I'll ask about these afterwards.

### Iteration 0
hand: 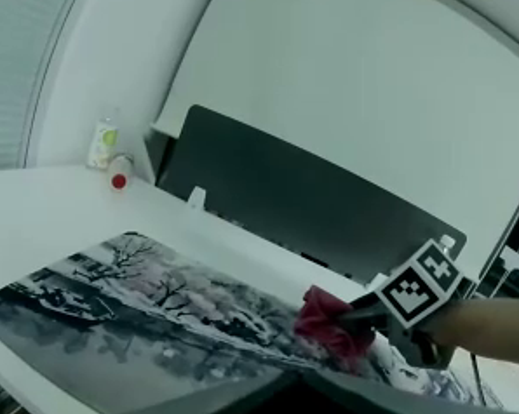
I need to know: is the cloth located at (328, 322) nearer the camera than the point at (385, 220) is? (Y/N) Y
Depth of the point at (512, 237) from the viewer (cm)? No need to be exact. 77 cm

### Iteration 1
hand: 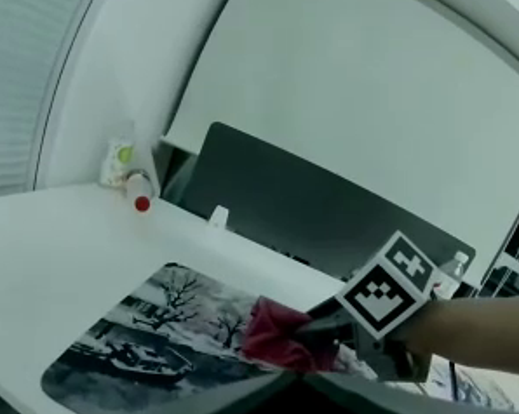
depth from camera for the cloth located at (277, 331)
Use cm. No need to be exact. 32 cm
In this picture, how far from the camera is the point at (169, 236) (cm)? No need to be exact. 55 cm
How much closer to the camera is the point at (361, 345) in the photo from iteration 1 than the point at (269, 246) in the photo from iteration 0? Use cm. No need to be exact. 43 cm

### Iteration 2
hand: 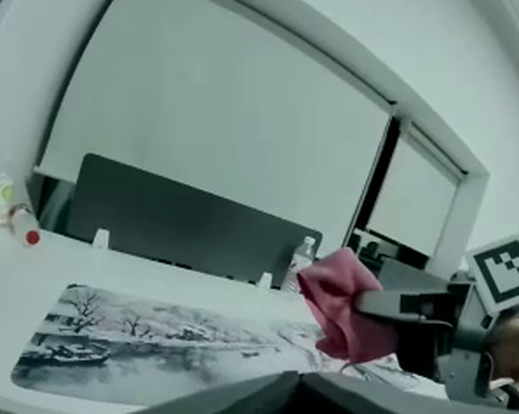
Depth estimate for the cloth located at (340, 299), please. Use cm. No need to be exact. 26 cm
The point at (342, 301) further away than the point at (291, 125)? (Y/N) N
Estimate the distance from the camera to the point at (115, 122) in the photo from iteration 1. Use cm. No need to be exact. 68 cm
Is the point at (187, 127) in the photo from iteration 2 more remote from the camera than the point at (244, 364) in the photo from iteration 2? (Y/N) Y
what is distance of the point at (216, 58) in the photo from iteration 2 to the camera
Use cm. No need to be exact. 95 cm
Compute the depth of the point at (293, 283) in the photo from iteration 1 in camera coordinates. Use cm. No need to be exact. 55 cm
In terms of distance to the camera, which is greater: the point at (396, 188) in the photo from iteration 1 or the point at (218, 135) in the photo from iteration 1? The point at (396, 188) in the photo from iteration 1
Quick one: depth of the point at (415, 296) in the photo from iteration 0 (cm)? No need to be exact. 26 cm
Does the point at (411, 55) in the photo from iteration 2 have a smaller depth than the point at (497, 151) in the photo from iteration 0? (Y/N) N
